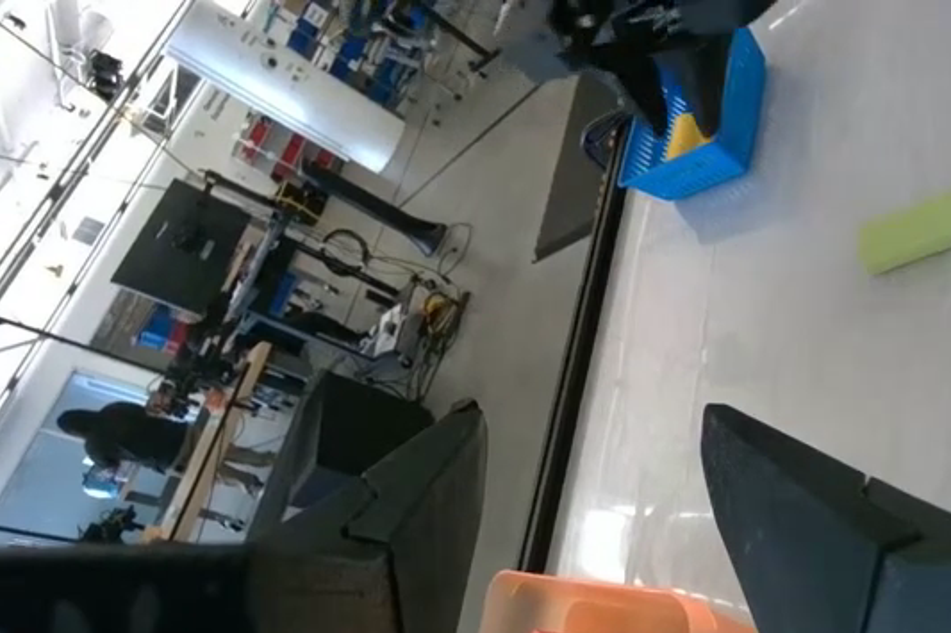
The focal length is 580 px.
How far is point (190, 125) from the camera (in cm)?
434.9
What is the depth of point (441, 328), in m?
3.127
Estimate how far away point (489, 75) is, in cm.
449.5
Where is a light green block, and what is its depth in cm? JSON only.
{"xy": [921, 230], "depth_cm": 32.5}
